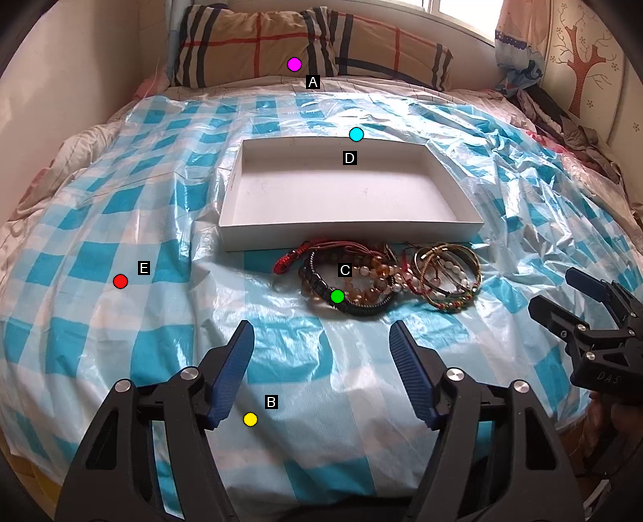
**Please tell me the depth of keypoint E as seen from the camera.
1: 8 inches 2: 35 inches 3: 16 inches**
1

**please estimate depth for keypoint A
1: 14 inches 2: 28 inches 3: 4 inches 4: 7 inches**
2

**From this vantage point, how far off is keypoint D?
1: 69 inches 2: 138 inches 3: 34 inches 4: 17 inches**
4

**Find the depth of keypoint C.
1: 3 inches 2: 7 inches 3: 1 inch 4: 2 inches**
2

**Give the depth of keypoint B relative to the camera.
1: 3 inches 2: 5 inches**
2

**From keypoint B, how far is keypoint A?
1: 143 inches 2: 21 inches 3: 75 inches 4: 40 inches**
4

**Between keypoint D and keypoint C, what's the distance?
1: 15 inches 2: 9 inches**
1

